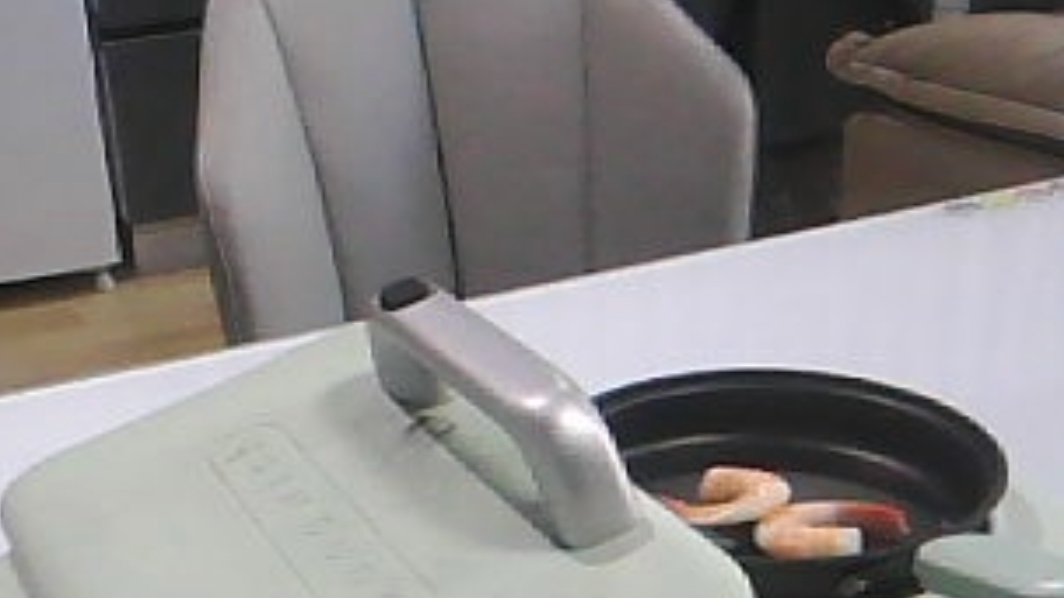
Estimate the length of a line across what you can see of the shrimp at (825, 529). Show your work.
Physical size ~ 5.2 cm
Edge pixels: (757, 529), (908, 529)
Size in the image = 908 - 757 = 151 px
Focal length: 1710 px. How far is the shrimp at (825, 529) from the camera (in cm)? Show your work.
Distance from the camera = focal length * physical size / size in the image = 1710 * 5.2 / 151 = 58.9 cm
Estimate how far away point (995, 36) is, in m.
1.843
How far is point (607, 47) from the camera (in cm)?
146.2
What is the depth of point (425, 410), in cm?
54.4
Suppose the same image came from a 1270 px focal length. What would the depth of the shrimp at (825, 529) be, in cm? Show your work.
Distance from the camera = focal length * physical size / size in the image = 1270 * 5.2 / 151 = 43.7 cm
